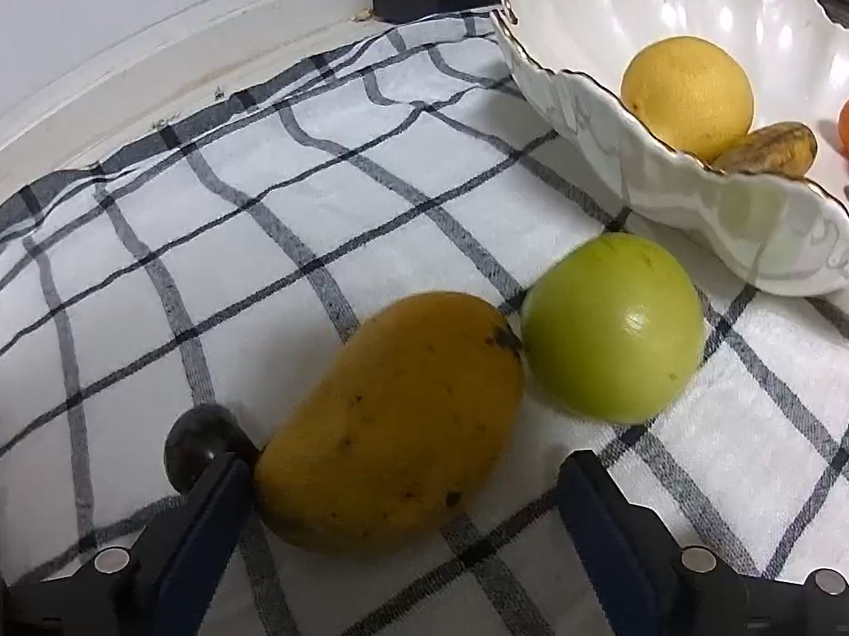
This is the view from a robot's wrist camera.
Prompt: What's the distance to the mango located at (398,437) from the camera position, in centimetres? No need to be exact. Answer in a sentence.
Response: In this image, the depth of the mango located at (398,437) is roughly 10 centimetres.

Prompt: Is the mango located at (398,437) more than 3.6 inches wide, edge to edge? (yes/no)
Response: No

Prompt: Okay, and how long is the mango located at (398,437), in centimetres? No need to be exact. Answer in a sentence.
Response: The physical length of the mango located at (398,437) comes to roughly 7 centimetres.

